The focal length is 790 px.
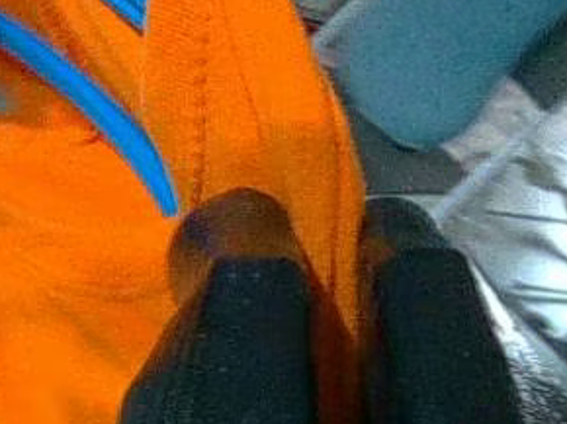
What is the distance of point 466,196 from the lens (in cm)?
115.7

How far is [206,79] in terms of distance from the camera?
97mm

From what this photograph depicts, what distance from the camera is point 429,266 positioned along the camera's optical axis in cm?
7.3

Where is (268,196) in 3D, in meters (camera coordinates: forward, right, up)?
(0.086, -0.002, 0.002)

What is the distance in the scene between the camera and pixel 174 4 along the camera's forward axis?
9.8cm

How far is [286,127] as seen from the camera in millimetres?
86

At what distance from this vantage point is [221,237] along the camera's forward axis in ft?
0.26

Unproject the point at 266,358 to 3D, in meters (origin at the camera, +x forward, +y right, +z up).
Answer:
(0.063, -0.001, -0.012)

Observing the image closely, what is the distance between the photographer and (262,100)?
88mm

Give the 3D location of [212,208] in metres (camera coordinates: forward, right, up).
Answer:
(0.083, -0.008, 0.000)

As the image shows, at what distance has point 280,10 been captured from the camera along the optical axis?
8.9cm

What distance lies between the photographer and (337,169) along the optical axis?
8.5 cm
